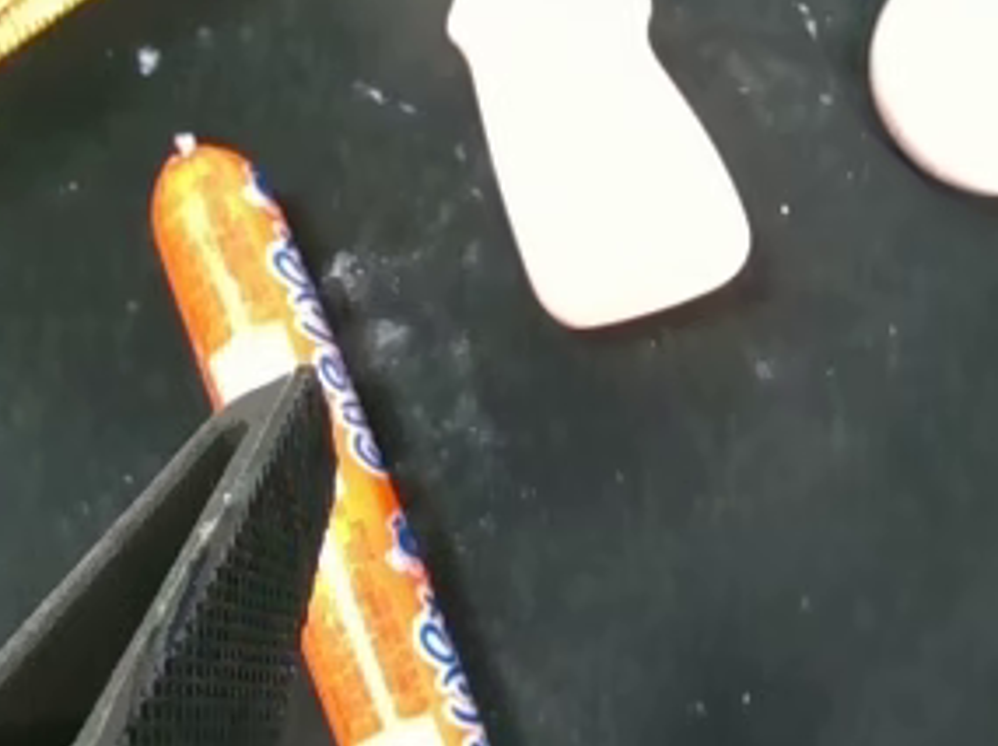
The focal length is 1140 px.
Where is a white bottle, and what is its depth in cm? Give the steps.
Pixel: (628, 218)
Opposite edges: (489, 125), (658, 68)
Span in pixels = sqrt((658 - 489)**2 + (125 - 68)**2) = 178 px
True span ~ 4.5 cm
Depth = focal length * true span / span in pixels = 1140 * 4.5 / 178 = 28.8 cm
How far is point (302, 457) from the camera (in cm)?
10.5
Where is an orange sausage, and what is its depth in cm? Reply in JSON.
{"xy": [379, 639], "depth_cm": 23.0}
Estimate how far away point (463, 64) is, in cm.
29.8
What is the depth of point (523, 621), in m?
0.259
